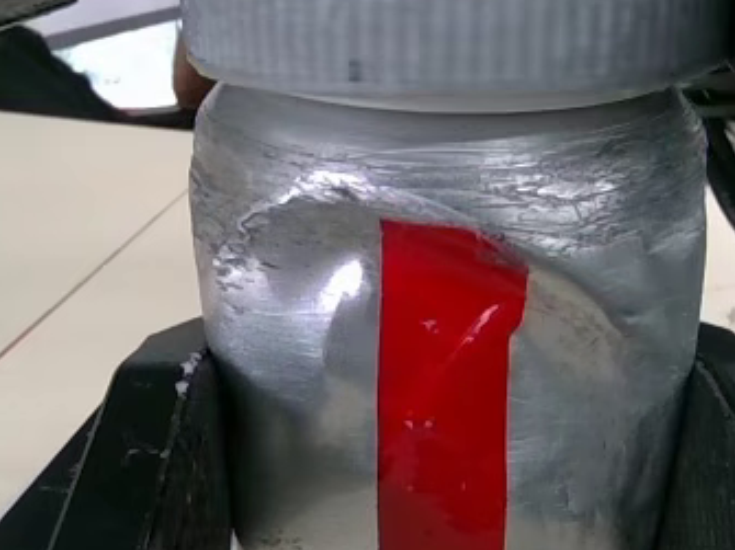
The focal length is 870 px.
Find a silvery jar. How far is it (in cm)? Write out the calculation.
Position in the image: (446, 463)
Endpoints: (220, 362), (690, 362)
Span in the image = 690 - 220 = 470 px
Physical span ≈ 4.2 cm
Distance = focal length * physical span / span in the image = 870 * 4.2 / 470 = 7.8 cm
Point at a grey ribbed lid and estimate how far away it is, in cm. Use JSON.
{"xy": [459, 14], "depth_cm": 6.0}
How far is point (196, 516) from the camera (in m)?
0.075
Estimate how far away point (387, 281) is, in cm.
6.9
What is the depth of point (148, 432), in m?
0.072
